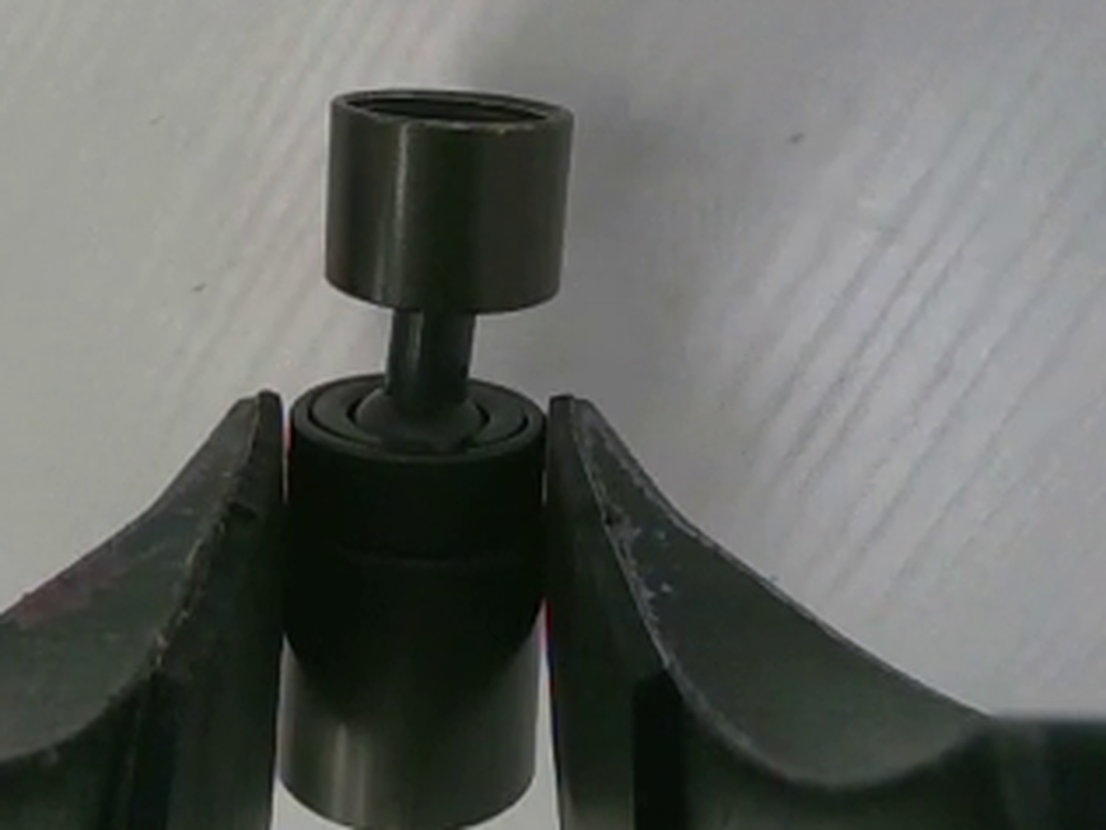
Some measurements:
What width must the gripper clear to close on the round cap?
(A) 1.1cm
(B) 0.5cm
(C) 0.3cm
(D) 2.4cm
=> D
